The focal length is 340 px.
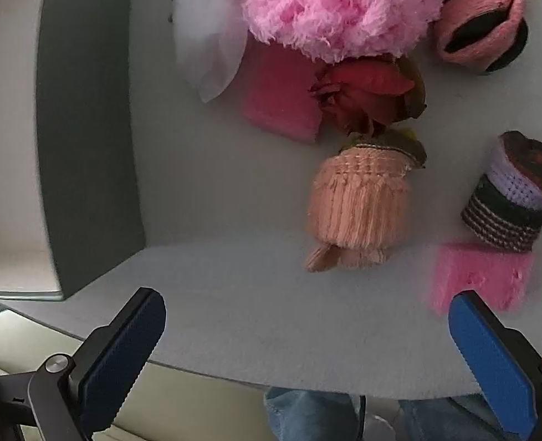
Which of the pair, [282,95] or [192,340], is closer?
[282,95]

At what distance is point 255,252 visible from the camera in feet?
0.828

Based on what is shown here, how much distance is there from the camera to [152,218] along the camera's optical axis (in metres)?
0.257

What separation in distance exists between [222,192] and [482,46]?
20.4cm

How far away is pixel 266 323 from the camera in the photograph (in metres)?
0.261

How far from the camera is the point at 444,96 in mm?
217

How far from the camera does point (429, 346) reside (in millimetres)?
252

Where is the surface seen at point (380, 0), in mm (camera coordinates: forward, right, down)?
(127, 49, -101)

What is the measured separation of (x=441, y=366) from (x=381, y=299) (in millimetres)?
94

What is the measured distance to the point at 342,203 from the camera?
0.196 m

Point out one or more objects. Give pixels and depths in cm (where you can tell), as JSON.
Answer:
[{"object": "white cloth", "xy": [213, 1], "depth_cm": 16.9}, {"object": "dark striped knit roll", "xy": [512, 191], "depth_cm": 17.3}, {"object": "pink sponge", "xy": [478, 274], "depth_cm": 20.6}, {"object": "open grey box", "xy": [85, 90]}, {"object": "peach fringed roll", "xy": [357, 202], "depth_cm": 19.0}, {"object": "cream sofa", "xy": [169, 434], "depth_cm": 84.5}]

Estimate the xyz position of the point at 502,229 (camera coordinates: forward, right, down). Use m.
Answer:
(0.186, 0.149, 0.009)

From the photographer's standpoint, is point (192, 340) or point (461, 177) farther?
point (192, 340)

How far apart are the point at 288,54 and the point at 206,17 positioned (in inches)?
2.36

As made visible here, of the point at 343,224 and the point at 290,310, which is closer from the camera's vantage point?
the point at 343,224

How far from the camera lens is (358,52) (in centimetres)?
15.6

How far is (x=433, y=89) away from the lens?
8.50 inches

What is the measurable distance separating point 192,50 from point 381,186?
0.136 m
